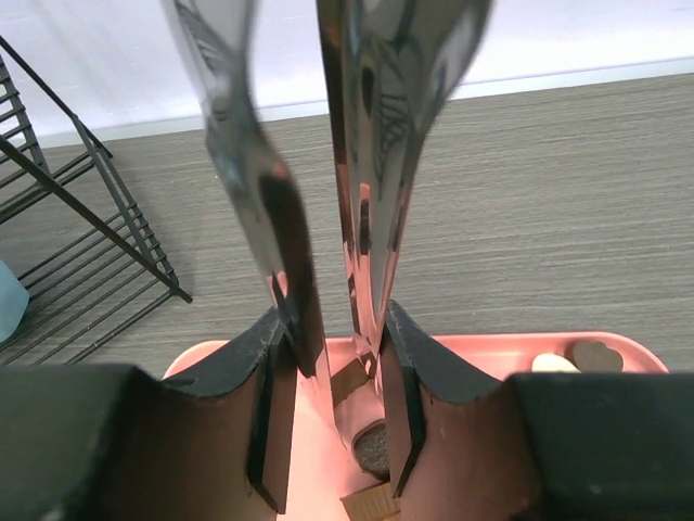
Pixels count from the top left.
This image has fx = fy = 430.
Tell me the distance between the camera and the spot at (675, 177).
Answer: 0.305 m.
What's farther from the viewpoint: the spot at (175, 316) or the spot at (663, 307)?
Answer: The spot at (175, 316).
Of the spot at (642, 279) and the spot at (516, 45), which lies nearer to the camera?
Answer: The spot at (642, 279).
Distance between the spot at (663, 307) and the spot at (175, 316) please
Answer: 0.329 m.
